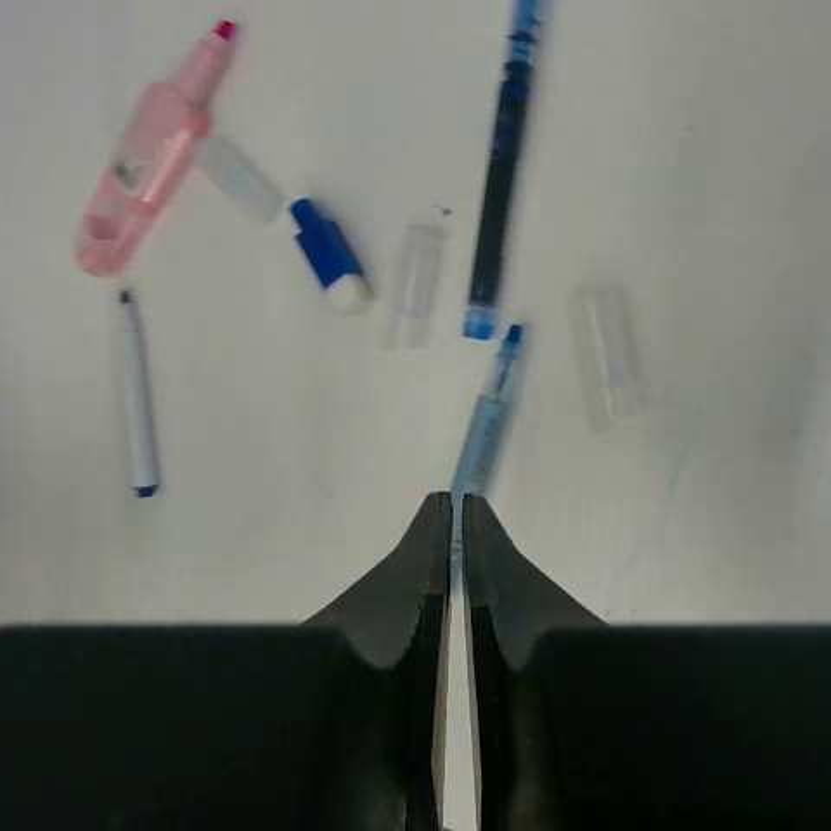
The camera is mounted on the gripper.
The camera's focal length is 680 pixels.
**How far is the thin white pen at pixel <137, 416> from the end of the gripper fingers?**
approx. 196 mm

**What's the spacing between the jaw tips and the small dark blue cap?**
approx. 125 mm

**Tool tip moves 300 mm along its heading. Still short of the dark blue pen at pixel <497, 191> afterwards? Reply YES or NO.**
NO

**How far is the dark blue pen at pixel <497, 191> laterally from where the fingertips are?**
right 13 mm

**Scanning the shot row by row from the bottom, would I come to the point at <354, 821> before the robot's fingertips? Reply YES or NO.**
YES

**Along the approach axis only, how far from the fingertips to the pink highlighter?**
approx. 160 mm

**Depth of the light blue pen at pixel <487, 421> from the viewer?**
approx. 223 mm

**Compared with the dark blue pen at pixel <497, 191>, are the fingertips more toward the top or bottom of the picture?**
bottom

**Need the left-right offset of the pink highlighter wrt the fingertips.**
left 119 mm

